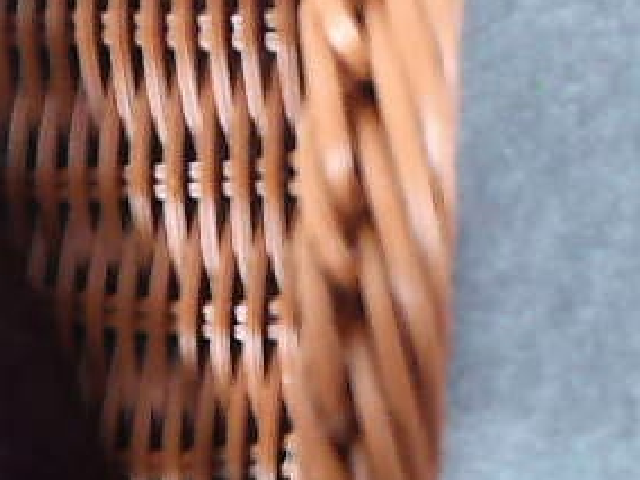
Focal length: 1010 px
* **distance the shallow dark-brown woven wicker basket at pixel (x=352, y=258) to the spot at pixel (x=84, y=314):** 7.1 cm
* **nearer to lens (the spot at pixel (x=48, y=3) / the shallow dark-brown woven wicker basket at pixel (x=352, y=258)):** the shallow dark-brown woven wicker basket at pixel (x=352, y=258)
* **camera range to the spot at pixel (x=553, y=411):** 15.1 cm
* **dist the spot at pixel (x=368, y=339) to the spot at pixel (x=48, y=3):** 9.0 cm
* **the spot at pixel (x=386, y=422) / the spot at pixel (x=535, y=318) distance:** 6.9 cm
* **measured depth of the spot at pixel (x=386, y=422):** 8.8 cm
